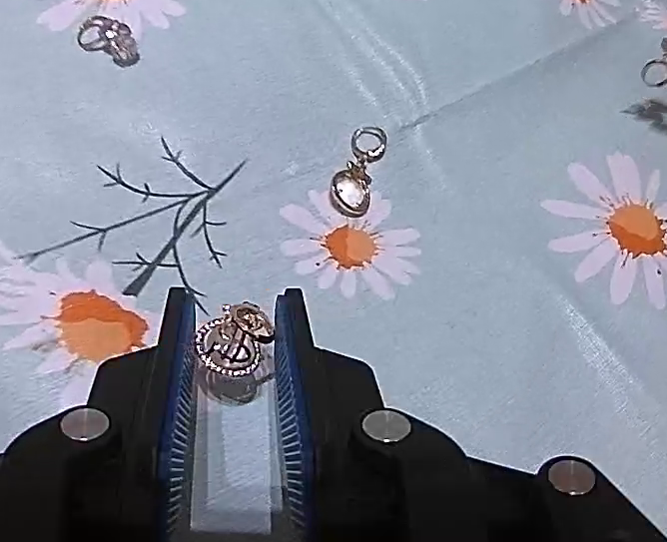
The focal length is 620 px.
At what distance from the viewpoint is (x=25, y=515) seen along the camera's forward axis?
63 millimetres

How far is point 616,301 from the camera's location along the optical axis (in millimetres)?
181

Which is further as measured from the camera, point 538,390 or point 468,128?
point 468,128

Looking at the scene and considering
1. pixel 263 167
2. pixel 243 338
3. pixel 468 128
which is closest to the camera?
pixel 243 338

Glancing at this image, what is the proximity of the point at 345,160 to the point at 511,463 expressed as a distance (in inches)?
4.01

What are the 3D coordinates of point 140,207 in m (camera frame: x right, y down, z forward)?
(-0.053, -0.017, 0.164)

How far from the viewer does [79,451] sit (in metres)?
0.07

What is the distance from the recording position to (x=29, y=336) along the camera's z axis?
0.457ft

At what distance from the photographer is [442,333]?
16.8cm

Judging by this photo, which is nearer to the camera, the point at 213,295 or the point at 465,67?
the point at 213,295

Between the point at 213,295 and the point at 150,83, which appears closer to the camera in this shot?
the point at 213,295

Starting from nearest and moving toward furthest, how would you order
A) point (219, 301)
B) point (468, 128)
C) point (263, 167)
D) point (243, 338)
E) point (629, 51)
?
point (243, 338), point (219, 301), point (263, 167), point (468, 128), point (629, 51)

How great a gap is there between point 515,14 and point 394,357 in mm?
157

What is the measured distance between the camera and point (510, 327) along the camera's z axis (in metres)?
0.17

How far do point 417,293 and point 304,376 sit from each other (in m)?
0.08

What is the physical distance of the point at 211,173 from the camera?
0.571 ft

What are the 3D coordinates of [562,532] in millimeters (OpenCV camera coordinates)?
(29, 33, 68)

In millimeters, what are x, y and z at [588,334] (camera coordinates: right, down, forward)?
(77, 22, 175)

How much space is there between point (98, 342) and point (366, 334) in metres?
0.07

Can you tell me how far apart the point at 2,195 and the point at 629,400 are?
19.1cm

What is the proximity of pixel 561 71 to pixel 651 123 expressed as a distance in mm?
44

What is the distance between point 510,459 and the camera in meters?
0.15

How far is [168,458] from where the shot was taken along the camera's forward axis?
0.08 metres
